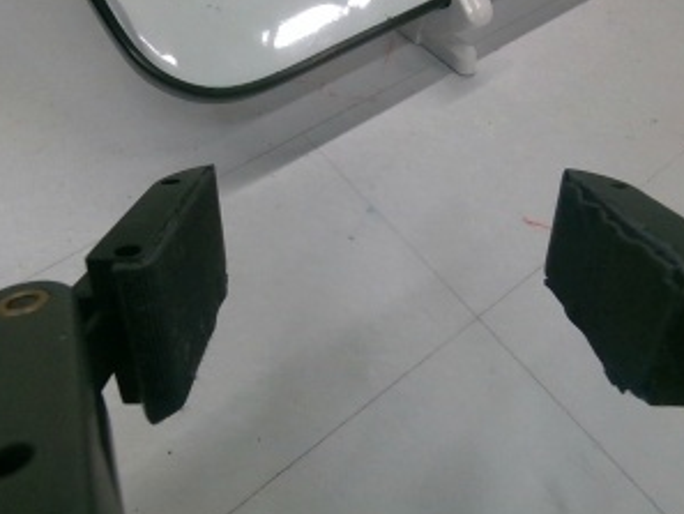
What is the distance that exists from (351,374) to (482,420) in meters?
0.04

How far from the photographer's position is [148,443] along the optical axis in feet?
0.43

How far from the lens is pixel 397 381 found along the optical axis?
139mm

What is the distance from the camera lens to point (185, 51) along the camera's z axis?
148mm

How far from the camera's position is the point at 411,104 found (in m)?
0.20

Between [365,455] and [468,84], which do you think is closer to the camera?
[365,455]

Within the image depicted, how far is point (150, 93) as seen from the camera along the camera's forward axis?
0.654 ft

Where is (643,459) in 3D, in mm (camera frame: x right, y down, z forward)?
(79, 53, 128)

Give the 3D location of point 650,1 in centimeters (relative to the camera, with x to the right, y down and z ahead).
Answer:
(14.8, -12.3, 23.1)

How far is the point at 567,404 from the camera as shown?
0.445 ft

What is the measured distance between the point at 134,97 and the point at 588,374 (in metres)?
0.19

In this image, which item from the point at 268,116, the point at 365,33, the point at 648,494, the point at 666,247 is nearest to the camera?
the point at 666,247

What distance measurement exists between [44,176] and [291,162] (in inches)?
3.41

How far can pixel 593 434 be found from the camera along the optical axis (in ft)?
0.43

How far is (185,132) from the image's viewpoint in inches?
7.40

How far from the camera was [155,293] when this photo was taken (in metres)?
0.08

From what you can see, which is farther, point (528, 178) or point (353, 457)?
point (528, 178)

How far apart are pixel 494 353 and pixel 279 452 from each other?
2.57 inches

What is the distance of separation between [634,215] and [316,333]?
0.09m

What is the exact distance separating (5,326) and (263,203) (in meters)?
0.11

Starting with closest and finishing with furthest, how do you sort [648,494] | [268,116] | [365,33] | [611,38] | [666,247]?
[666,247]
[648,494]
[365,33]
[268,116]
[611,38]

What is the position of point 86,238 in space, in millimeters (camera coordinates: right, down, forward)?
(-83, -6, 163)
